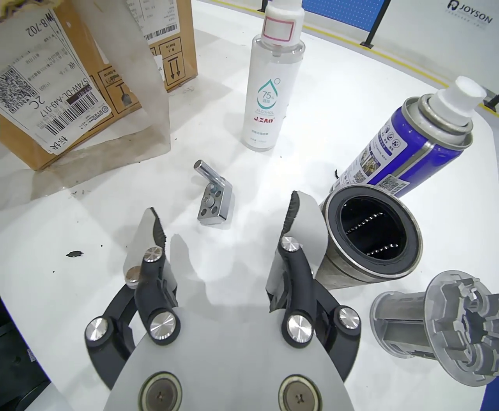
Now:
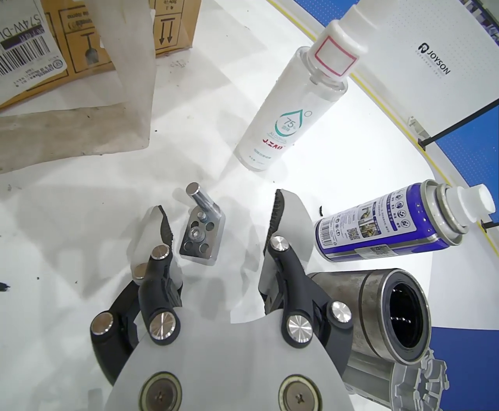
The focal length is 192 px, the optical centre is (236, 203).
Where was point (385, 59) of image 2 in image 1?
[416, 28]
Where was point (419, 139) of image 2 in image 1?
[486, 100]
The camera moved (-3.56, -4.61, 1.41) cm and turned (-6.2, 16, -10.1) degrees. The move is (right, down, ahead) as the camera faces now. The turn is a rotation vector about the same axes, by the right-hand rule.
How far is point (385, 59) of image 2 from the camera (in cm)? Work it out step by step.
Same point in image 1: (416, 28)
Lens distortion: too large to triangulate
Depth ≈ 189.2 cm
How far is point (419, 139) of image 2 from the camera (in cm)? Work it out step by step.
Same point in image 1: (486, 100)
Lens distortion: too large to triangulate
Depth ≈ 212.9 cm
